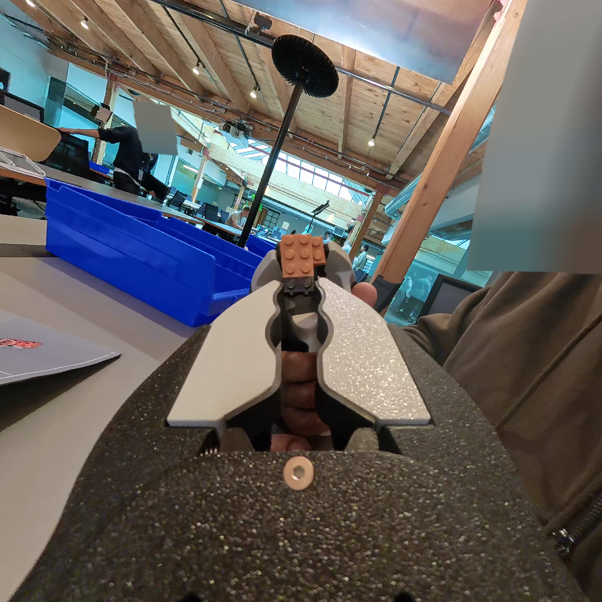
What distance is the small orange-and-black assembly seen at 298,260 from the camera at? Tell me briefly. The small orange-and-black assembly seen at 298,260 appears at a camera distance of 13.2 centimeters.
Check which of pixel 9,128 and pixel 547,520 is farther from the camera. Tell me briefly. Between pixel 9,128 and pixel 547,520, the greater distance from the camera belongs to pixel 9,128.
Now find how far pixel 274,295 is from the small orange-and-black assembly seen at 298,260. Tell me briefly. As the crow flies, the small orange-and-black assembly seen at 298,260 to pixel 274,295 is 2.9 centimeters.
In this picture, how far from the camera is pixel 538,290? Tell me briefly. From the viewpoint of this photo, pixel 538,290 is 25.1 centimeters away.
